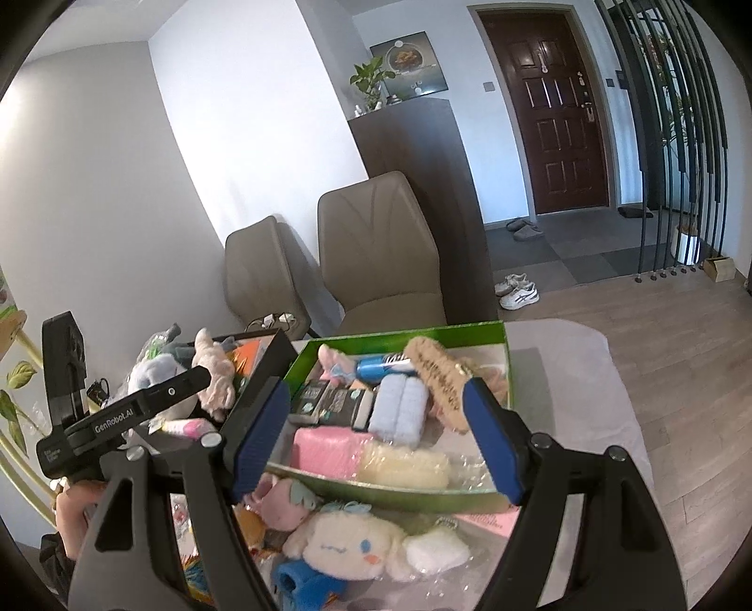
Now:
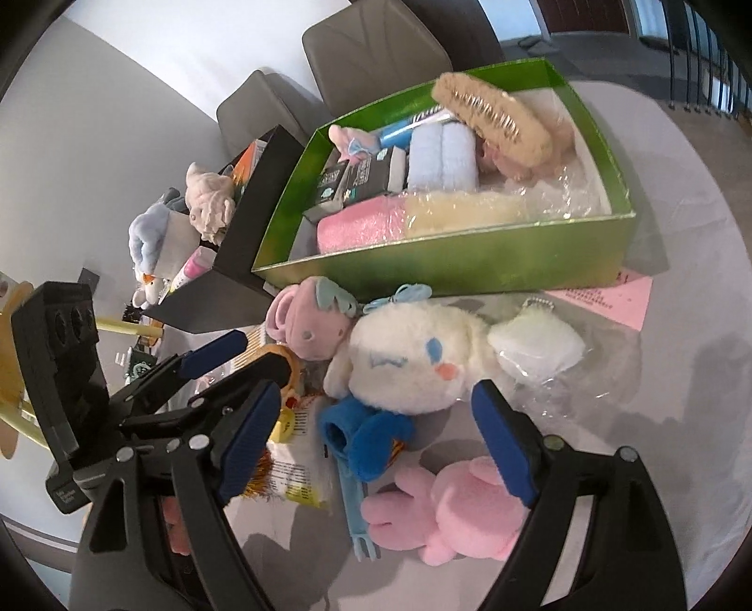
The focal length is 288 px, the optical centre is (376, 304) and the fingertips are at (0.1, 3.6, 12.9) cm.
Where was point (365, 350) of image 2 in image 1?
[318, 537]
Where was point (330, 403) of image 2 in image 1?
[285, 561]
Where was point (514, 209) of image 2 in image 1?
[436, 474]
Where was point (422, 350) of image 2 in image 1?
[358, 545]
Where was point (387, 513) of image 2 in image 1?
out of view
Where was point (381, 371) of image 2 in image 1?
[327, 552]
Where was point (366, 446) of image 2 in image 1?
[310, 592]
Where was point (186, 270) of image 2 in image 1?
[186, 429]
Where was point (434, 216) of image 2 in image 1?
[381, 465]
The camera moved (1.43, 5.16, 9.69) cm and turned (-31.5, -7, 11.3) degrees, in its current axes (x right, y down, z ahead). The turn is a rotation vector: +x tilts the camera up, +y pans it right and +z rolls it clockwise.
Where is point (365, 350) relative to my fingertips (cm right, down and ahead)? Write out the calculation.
Same point in image 1: (318, 537)
Lens distortion: too large to triangulate
Estimated depth ≈ 17.8 cm
Right of the camera = (x − centre x) × depth ÷ focal length = (365 − 376) × 17.8 ÷ 288 = -0.7 cm
Down from the camera = (y − centre y) × depth ÷ focal length = (350 − 304) × 17.8 ÷ 288 = 2.8 cm
From the fingertips = (right, down, depth) − fingertips = (-0.7, 2.8, 17.8) − (0.1, 3.6, 12.9) = (-0.8, -0.8, 4.9) cm
If I closed now, would that point be between the fingertips? no
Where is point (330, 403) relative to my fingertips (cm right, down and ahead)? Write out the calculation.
Same point in image 1: (285, 561)
Lens distortion: too large to triangulate
Estimated depth ≈ 22.3 cm
Right of the camera ≈ -3.7 cm
Down from the camera ≈ 8.1 cm
From the fingertips = (right, down, depth) − fingertips = (-3.7, 8.1, 22.3) − (0.1, 3.6, 12.9) = (-3.8, 4.5, 9.4) cm
If I closed now, would that point be between the fingertips? no
